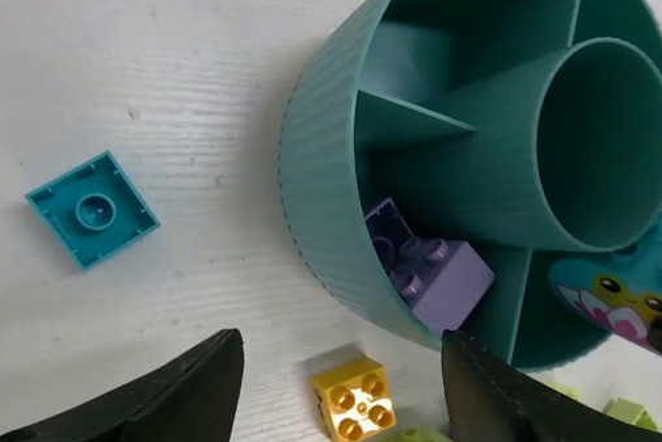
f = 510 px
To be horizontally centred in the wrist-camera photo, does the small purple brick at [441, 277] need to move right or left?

left

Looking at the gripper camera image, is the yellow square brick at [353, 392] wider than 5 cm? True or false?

False

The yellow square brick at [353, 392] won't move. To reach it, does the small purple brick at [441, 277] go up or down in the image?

down

